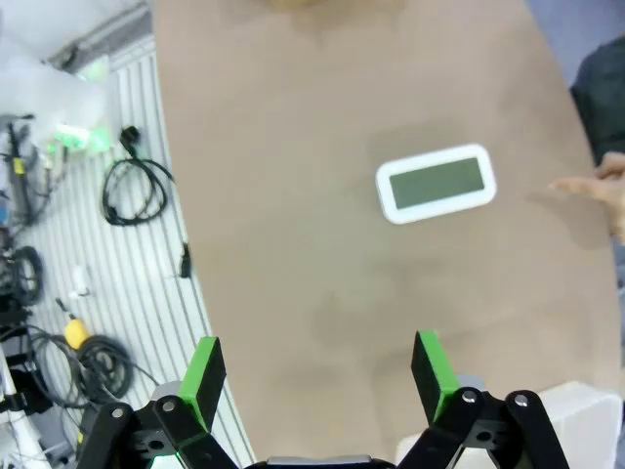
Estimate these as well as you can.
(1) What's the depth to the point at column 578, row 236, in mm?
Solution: Estimated at 399 millimetres.
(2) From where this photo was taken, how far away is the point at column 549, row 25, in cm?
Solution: It's roughly 120.3 centimetres from the lens.
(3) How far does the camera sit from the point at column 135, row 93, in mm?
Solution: Depth: 633 millimetres.
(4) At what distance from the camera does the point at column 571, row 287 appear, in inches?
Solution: The point at column 571, row 287 sits about 15.8 inches away.
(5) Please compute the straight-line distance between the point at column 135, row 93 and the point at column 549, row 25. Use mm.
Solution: That's roughly 1771 millimetres.
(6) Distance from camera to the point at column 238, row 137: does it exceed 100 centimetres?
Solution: Nope.
